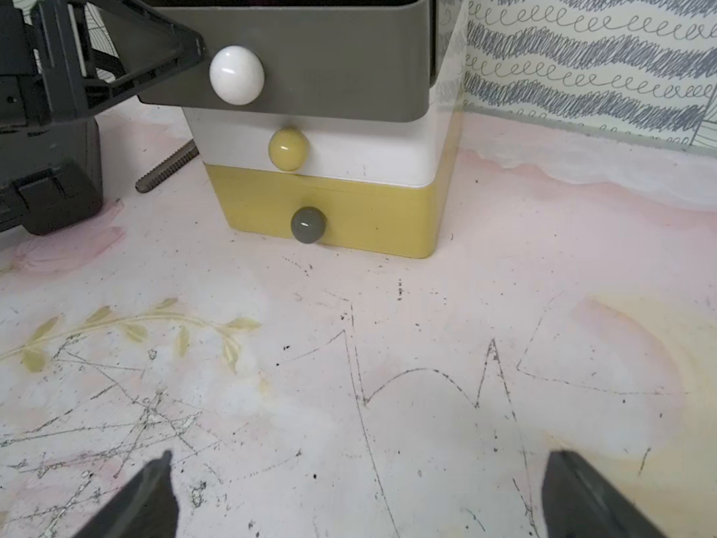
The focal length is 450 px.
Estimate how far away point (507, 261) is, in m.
0.363
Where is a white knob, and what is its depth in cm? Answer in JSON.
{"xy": [235, 75], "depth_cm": 26.3}
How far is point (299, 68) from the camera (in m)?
0.265
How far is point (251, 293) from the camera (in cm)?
37.0
